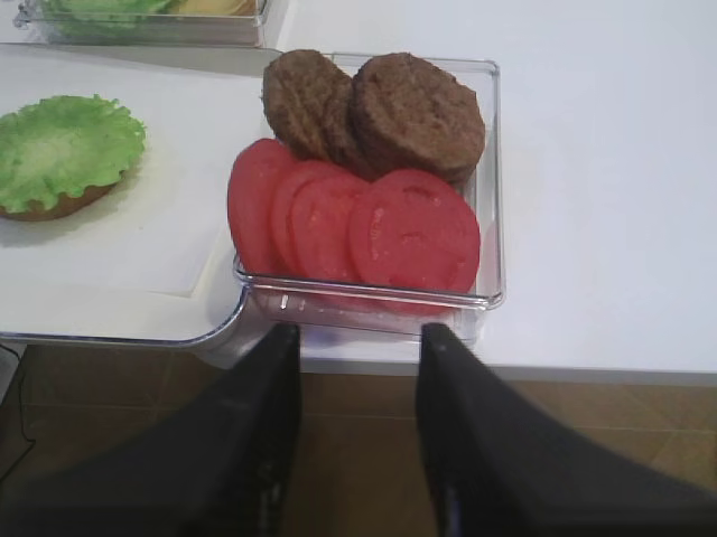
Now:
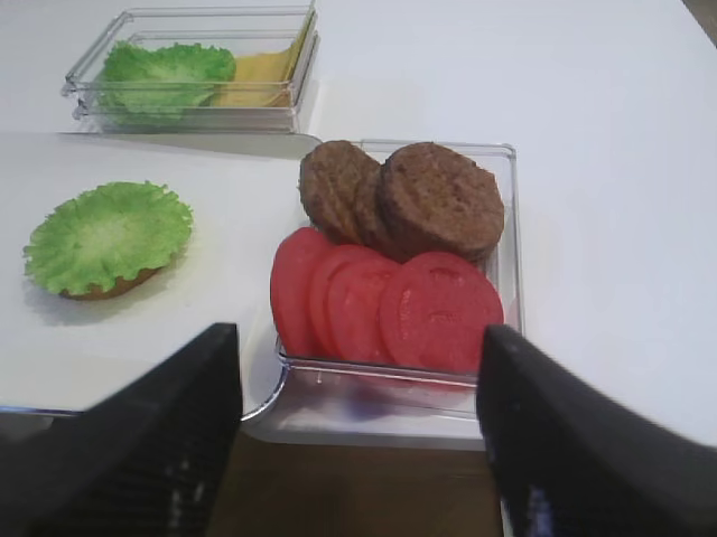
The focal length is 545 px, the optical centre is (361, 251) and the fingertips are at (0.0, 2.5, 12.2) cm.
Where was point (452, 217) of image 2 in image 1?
[429, 133]
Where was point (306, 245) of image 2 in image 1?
[269, 158]
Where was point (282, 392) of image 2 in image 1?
[242, 315]
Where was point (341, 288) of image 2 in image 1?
[306, 205]
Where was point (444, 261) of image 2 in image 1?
[419, 180]
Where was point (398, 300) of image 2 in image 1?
[368, 219]
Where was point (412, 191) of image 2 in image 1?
[387, 104]
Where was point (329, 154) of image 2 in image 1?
[296, 63]
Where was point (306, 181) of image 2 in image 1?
[270, 91]
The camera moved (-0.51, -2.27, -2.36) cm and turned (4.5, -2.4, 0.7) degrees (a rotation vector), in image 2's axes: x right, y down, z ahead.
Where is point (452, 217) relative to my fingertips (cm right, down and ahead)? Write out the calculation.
Match in image 1: (429, 133)
Lens distortion: small
Without the rotation = (429, 133) rotated by (-4.5, 2.4, -0.7) degrees = (450, 176)
Disparity in y = 176 − 217 = -41 px
Pixels from centre = 176 − 251 = -75 px
Depth = (focal length × move down − pixels from centre × move ahead) / disparity = (545 × (-2.27) − (-75) × (-2.36)) / (-41) = (-1237.15 − 177) / (-41) = -1414.15 / (-41) = 34.5 cm
Right of the camera = (x − centre x) × depth / focal length = (452 − 361) × 34.5 / 545 = 5.8 cm
Down from the camera = (y − centre y) × depth / focal length = (217 − 251) × 34.5 / 545 = -2.2 cm
From the fingertips = (right, down, depth) − fingertips = (5.8, -2.2, 34.5) − (0.0, 2.5, 12.2) = (5.8, -4.7, 22.3) cm
Between the fingers? no
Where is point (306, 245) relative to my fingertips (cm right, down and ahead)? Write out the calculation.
Match in image 1: (269, 158)
Lens distortion: small
Without the rotation = (269, 158) rotated by (-4.5, 2.4, -0.7) degrees = (292, 203)
Disparity in y = 203 − 245 = -42 px
Pixels from centre = 203 − 251 = -48 px
Depth = (focal length × move down − pixels from centre × move ahead) / disparity = (545 × (-2.27) − (-48) × (-2.36)) / (-42) = (-1237.15 − 113.28) / (-42) = -1350.43 / (-42) = 32.2 cm
Right of the camera = (x − centre x) × depth / focal length = (306 − 361) × 32.2 / 545 = -3.2 cm
Down from the camera = (y − centre y) × depth / focal length = (245 − 251) × 32.2 / 545 = -0.4 cm
From the fingertips = (right, down, depth) − fingertips = (-3.2, -0.4, 32.2) − (0.0, 2.5, 12.2) = (-3.2, -2.9, 20.0) cm
Between the fingers? no
